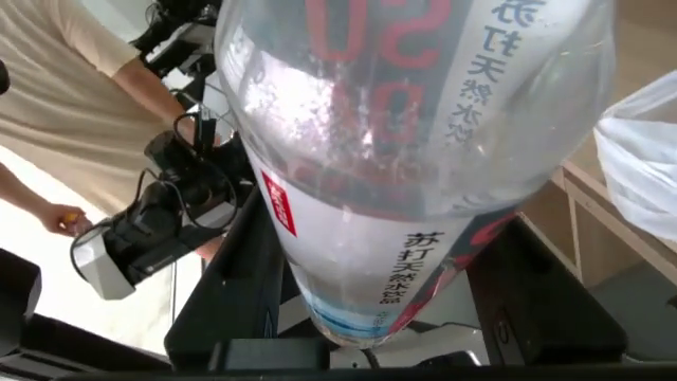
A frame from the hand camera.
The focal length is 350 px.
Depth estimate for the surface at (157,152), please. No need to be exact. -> That's 51 centimetres.
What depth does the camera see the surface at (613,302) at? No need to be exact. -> 101 centimetres from the camera.
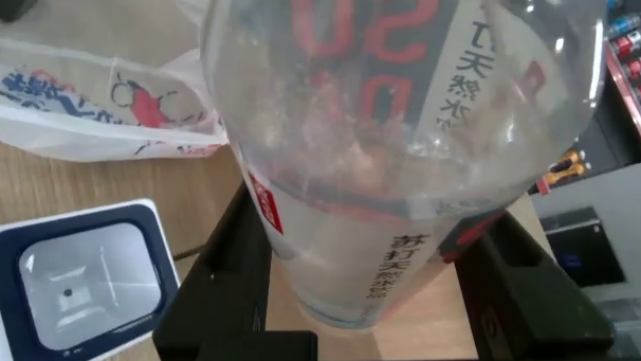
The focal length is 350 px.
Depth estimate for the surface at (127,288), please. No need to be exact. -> That's 21 centimetres.
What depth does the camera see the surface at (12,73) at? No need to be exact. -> 27 centimetres from the camera.
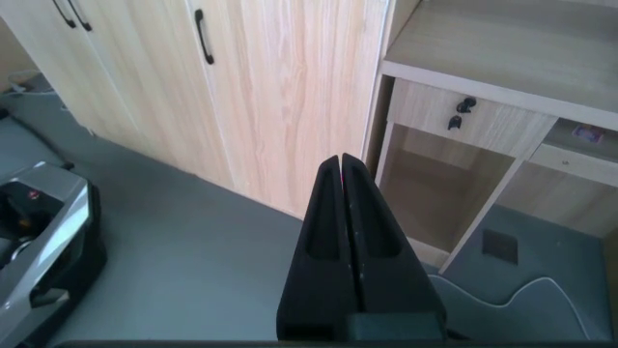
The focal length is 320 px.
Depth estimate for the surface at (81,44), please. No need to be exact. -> That's 103 centimetres.
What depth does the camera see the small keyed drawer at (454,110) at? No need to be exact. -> 67 centimetres from the camera.
